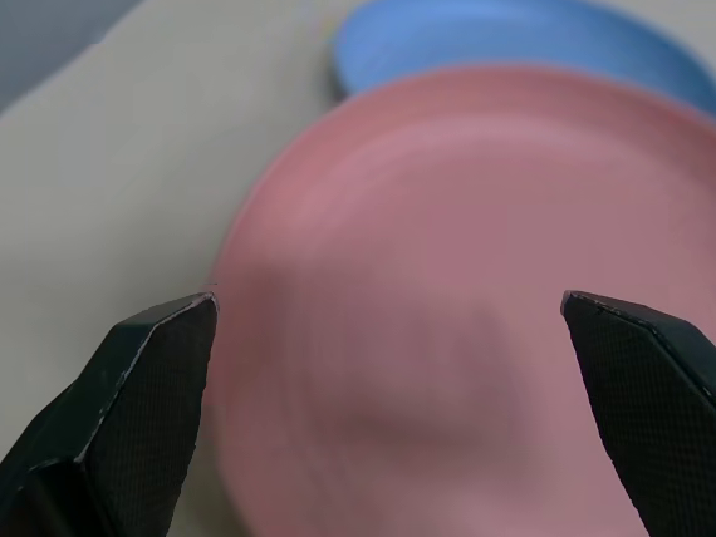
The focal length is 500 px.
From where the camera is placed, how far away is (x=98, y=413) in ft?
0.196

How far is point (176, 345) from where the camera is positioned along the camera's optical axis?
80 millimetres

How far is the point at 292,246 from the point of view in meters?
0.164

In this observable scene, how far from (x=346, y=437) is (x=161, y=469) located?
6.6 centimetres

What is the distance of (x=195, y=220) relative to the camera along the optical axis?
180 mm

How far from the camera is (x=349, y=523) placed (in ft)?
0.381

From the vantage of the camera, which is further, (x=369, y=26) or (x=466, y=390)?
(x=369, y=26)

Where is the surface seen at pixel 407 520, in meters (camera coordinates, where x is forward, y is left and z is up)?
(0.118, -0.012, -0.060)

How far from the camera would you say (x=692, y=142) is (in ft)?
0.570

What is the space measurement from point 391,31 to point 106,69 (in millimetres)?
150

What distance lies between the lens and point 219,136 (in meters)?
0.215

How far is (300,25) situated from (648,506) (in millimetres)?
287

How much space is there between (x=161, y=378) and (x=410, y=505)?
2.94 inches

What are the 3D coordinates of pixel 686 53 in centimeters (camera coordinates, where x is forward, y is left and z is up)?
(26.0, -17.2, 11.3)

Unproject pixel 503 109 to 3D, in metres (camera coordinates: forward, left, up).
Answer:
(0.192, -0.056, 0.062)

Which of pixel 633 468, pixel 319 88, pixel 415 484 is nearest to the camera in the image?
pixel 633 468

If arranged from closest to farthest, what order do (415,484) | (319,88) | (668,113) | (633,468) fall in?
(633,468), (415,484), (668,113), (319,88)

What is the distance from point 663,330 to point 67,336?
6.12 inches

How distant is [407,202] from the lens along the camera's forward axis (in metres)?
0.183

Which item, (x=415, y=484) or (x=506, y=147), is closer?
(x=415, y=484)

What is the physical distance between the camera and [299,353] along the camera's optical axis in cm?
14.4

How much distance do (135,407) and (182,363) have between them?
1.7 cm
